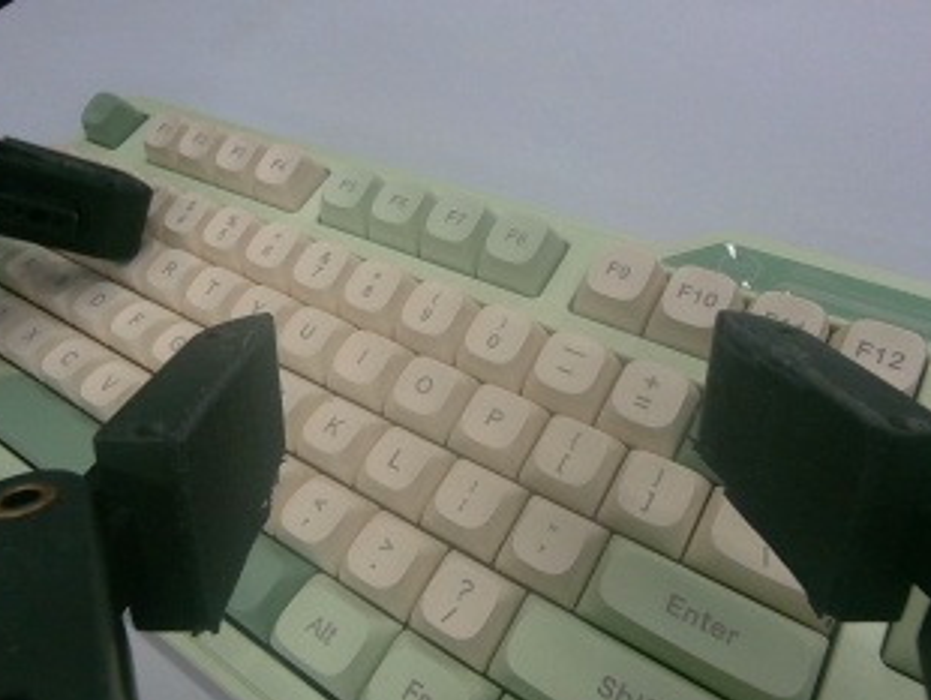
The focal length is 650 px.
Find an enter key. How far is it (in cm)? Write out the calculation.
Pixel: (710, 632)
Edges: (685, 672), (726, 591)
Apparent size = √((726 − 685)² + (672 − 591)²) = 91 px
Real size ≈ 1.6 cm
Distance = focal length × real size / apparent size = 650 × 1.6 / 91 = 11.4 cm
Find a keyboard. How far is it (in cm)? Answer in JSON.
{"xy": [512, 566], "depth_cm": 12.9}
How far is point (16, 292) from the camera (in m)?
0.209
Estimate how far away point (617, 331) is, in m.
0.154
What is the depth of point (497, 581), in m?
0.127
